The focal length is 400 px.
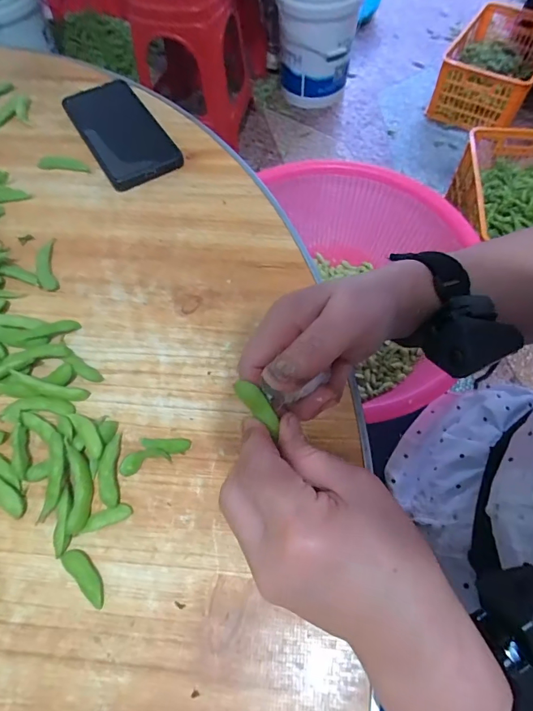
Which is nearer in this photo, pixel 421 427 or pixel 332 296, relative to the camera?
pixel 332 296

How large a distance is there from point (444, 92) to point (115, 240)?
5.573 feet

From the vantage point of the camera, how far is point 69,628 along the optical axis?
0.800ft

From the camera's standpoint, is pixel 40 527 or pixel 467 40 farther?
pixel 467 40

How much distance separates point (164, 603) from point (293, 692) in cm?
8.9

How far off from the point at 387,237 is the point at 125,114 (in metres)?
0.418

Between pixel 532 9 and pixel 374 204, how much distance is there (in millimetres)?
1734

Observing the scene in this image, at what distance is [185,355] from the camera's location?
0.318 meters

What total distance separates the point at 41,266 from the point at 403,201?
501mm

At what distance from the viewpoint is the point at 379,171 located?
1.961 feet

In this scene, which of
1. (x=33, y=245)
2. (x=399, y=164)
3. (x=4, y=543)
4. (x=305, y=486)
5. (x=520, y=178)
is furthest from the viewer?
(x=399, y=164)

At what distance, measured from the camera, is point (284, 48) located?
5.284 ft

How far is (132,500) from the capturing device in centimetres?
27.3

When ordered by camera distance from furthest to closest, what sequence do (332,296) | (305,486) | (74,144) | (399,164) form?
(399,164) > (74,144) > (332,296) > (305,486)

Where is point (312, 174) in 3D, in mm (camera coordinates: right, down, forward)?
(70, -276, 614)

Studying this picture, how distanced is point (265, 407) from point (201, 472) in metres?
0.097

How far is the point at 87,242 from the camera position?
0.369 meters

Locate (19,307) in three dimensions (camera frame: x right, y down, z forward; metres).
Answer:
(-0.209, -0.040, 0.339)

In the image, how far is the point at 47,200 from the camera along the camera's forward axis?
1.294 feet

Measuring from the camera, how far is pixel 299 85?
1.711 meters

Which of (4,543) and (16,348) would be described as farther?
(16,348)

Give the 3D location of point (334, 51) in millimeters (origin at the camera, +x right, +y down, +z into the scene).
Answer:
(271, -1208, 1594)

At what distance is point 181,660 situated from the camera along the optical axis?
23.6 centimetres
